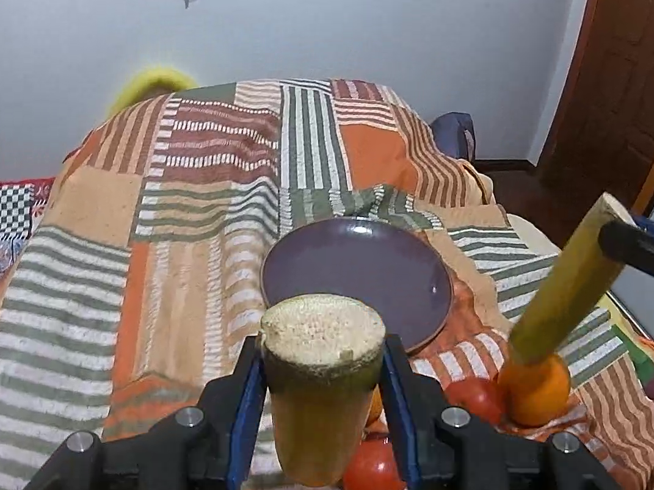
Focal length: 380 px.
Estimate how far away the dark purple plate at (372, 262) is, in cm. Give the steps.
True span: about 19.4 cm
Edges: (273, 246), (450, 304)
Span in pixels = sqrt((450 - 273)^2 + (304 - 246)^2) = 186 px
Depth = focal length * true span / span in pixels = 380 * 19.4 / 186 = 39.6 cm
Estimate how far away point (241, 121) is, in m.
0.560
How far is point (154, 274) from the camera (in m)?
0.372
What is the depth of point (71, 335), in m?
0.274
